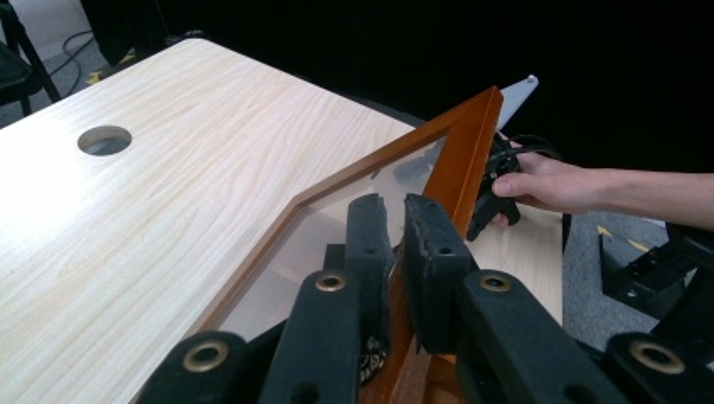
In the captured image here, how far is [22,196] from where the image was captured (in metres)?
0.329

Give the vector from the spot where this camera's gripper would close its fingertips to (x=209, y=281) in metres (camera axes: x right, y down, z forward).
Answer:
(-0.138, 0.062, 0.203)

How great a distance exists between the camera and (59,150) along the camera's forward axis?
0.370m

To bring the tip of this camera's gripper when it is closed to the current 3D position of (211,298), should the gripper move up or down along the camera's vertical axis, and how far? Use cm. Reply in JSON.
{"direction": "down", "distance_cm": 7.4}

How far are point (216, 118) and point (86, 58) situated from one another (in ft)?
5.482

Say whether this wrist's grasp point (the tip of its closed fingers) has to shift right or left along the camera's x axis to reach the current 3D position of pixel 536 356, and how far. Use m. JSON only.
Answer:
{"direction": "right", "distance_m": 0.017}

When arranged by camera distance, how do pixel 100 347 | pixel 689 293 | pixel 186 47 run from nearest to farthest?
pixel 100 347, pixel 689 293, pixel 186 47

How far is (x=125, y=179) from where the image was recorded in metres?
0.366

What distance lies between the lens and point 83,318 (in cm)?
27.5

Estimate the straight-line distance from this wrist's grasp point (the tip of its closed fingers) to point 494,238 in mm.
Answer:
349

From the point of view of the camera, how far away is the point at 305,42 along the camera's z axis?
0.792 m

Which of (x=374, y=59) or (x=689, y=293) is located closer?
(x=689, y=293)

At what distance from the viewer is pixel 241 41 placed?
87.3 centimetres

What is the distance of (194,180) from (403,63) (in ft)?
1.607

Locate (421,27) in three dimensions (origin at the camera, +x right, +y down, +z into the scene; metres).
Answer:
(0.117, -0.315, 0.657)

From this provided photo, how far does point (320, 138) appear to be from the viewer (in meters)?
0.474

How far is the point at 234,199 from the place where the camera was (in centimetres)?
38.0

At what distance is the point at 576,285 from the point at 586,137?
92.9 cm

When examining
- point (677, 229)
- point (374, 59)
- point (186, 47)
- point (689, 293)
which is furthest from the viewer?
point (374, 59)

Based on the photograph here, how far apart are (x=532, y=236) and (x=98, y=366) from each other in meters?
0.447

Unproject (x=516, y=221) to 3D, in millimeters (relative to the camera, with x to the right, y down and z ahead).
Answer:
(186, 22, 427)

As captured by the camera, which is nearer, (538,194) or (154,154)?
(538,194)

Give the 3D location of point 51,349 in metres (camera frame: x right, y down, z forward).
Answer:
(-0.218, 0.105, 0.258)

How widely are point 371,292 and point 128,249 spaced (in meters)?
0.314

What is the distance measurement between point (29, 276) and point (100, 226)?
0.061 metres

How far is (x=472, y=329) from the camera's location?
0.226ft
